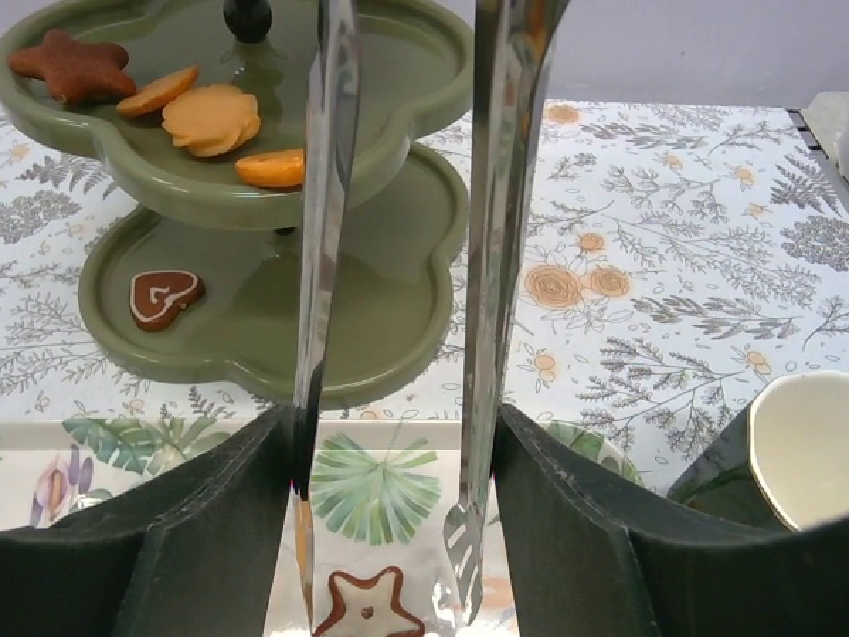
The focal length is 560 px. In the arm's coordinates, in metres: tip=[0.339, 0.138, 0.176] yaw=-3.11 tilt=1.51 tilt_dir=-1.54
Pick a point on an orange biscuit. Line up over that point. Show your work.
Orange biscuit: at (159, 92)
Going straight down, the gripper lands at: (396, 569)
Gap right in the picture ≈ -0.105 m
Gap up in the picture ≈ 0.166 m
Picture right, in the arm's axes = (cos(yaw), sin(yaw)) = (cos(-3.11), sin(-3.11)) = (-1.000, -0.032)
Picture up, in the arm's axes = (-sin(yaw), cos(yaw)) = (0.032, -1.000)
Move = gap right · picture right + gap up · picture up = -0.105 · (-1.000, -0.032) + 0.166 · (0.032, -1.000) = (0.110, -0.163) m
Target = tip + move = (0.339, 0.138) + (0.110, -0.163) = (0.449, -0.025) m
Distance to move = √(0.110² + (-0.163)²) = 0.197 m
Lined up before the move (within 0.02 m)? 0.197 ≥ 0.02, so no
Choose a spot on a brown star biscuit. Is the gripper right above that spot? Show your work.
Brown star biscuit: at (80, 71)
Going straight down, the gripper lands at: (396, 569)
Gap right in the picture ≈ -0.143 m
Gap up in the picture ≈ 0.178 m
Picture right, in the arm's axes = (cos(yaw), sin(yaw)) = (cos(-3.11), sin(-3.11)) = (-1.000, -0.032)
Picture up, in the arm's axes = (-sin(yaw), cos(yaw)) = (0.032, -1.000)
Move = gap right · picture right + gap up · picture up = -0.143 · (-1.000, -0.032) + 0.178 · (0.032, -1.000) = (0.149, -0.173) m
Target = tip + move = (0.339, 0.138) + (0.149, -0.173) = (0.488, -0.035) m
Distance to move = √(0.149² + (-0.173)²) = 0.228 m
Lined up (within 0.02 m)? 0.228 ≥ 0.02, so no
